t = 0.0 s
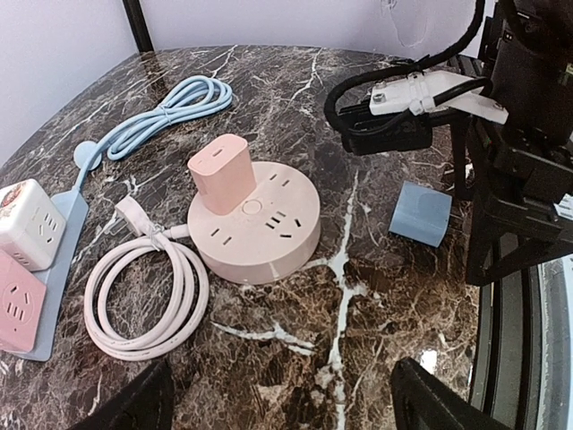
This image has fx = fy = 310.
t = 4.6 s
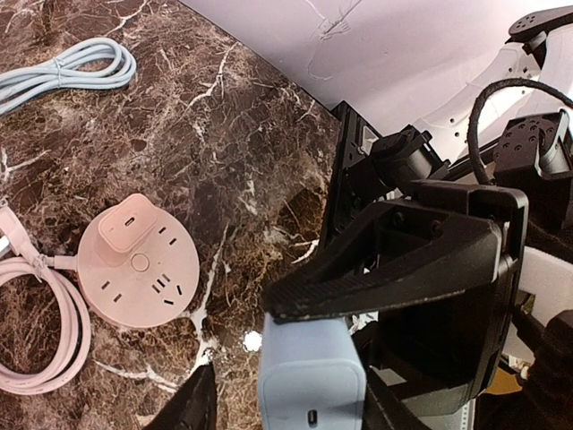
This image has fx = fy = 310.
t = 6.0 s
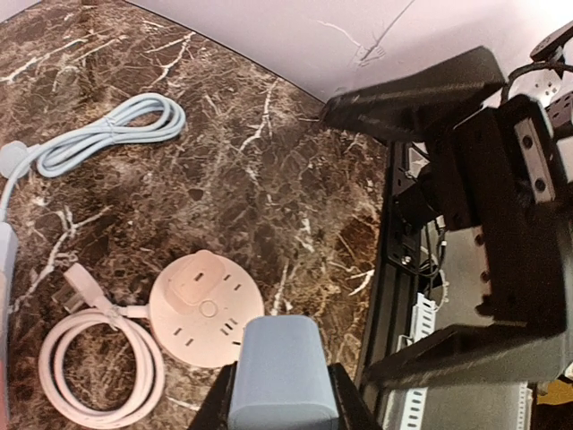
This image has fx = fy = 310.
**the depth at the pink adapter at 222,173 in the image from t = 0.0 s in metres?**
0.198

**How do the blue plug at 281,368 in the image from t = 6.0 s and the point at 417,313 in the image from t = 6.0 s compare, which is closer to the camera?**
blue plug at 281,368 in the image from t = 6.0 s

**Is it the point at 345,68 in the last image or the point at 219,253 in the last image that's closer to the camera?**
point at 219,253 in the last image

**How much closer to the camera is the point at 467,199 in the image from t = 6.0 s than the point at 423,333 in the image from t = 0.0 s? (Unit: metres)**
0.045

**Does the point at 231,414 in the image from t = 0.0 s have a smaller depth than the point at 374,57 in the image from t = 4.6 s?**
yes

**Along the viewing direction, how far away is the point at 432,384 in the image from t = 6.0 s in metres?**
0.083

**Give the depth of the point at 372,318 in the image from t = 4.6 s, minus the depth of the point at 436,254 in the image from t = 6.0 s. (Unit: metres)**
-0.066

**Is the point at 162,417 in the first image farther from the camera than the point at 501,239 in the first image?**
no

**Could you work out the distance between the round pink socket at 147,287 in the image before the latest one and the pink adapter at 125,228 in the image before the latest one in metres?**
0.057

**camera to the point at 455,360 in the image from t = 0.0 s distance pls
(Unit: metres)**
0.164

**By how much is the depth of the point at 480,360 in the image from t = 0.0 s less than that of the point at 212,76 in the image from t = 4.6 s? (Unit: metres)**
0.227

